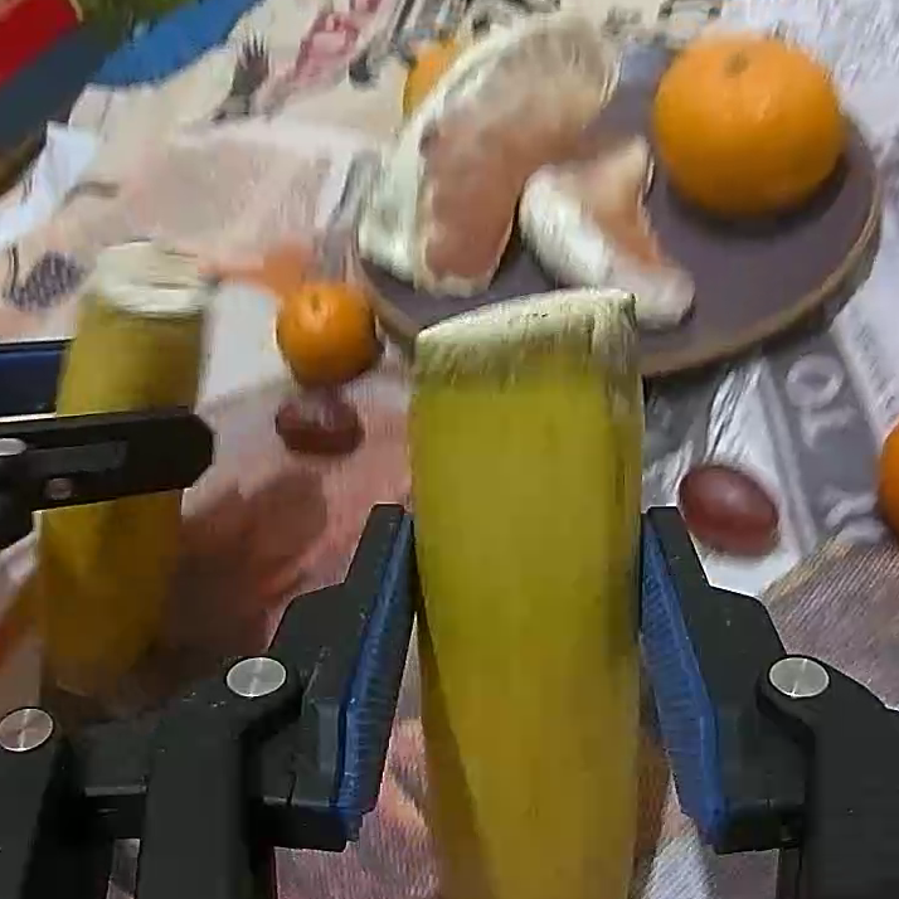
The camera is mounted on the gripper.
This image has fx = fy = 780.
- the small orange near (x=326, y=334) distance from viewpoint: 24.7 cm
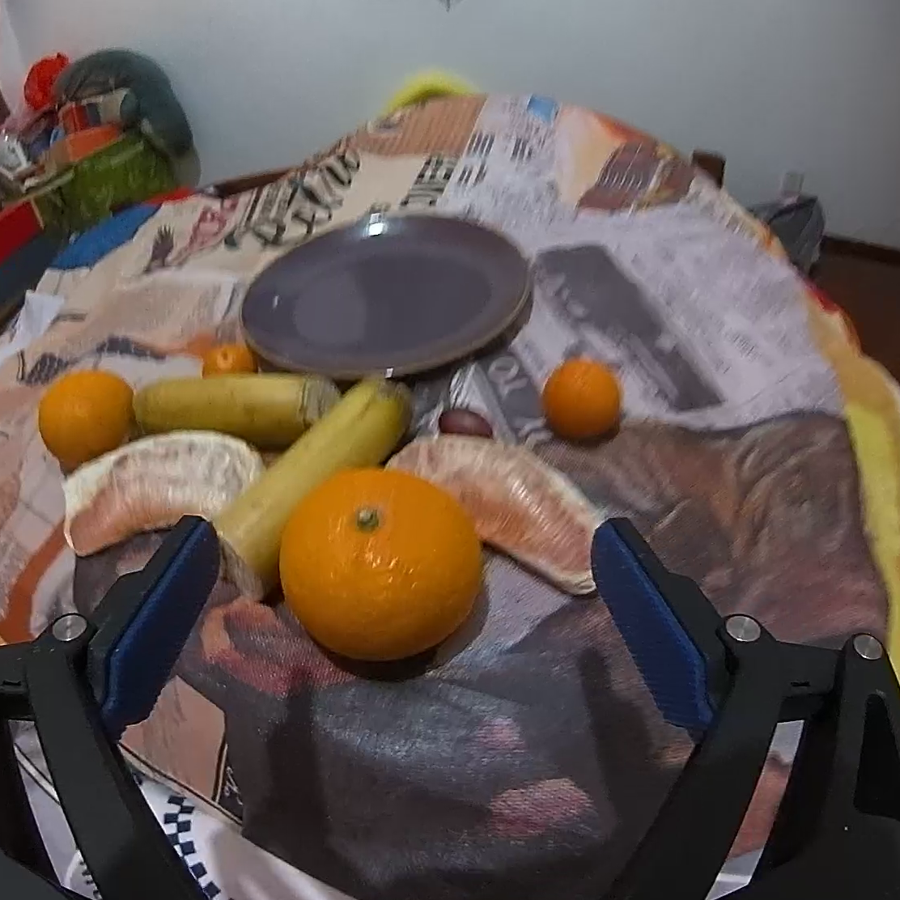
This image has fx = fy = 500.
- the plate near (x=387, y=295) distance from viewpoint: 33.9 cm
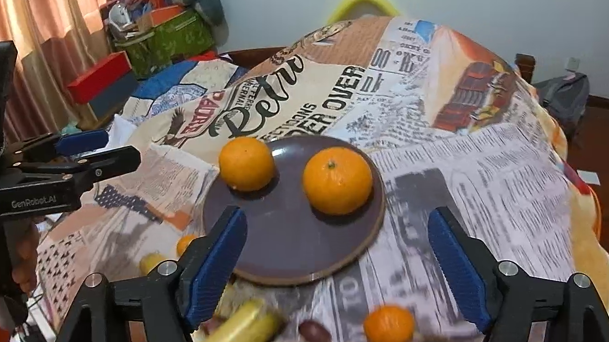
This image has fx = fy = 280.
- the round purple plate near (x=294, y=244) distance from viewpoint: 25.5 cm
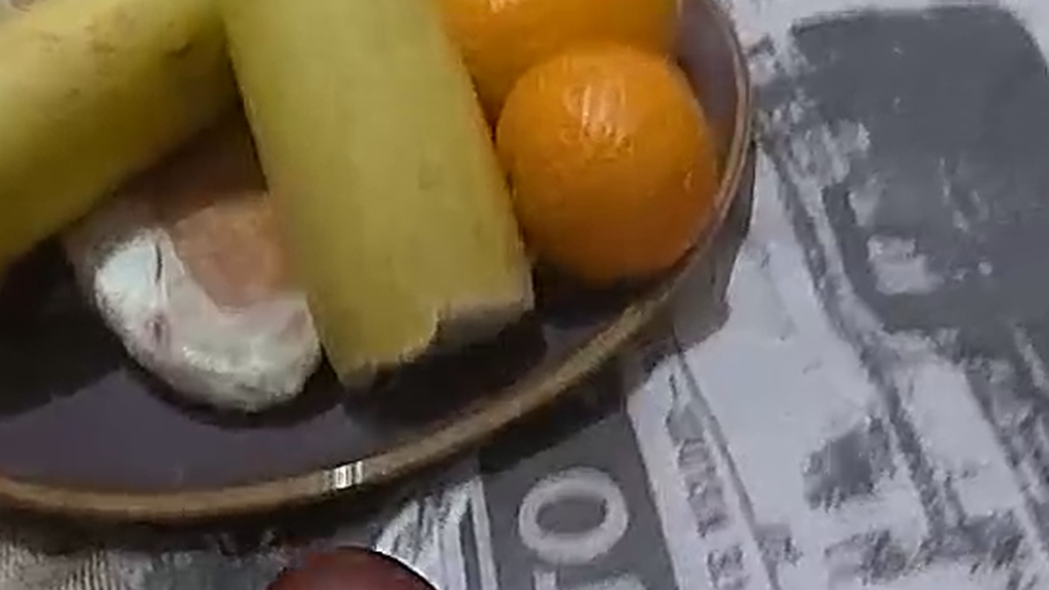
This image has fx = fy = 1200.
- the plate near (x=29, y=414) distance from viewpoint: 20.1 cm
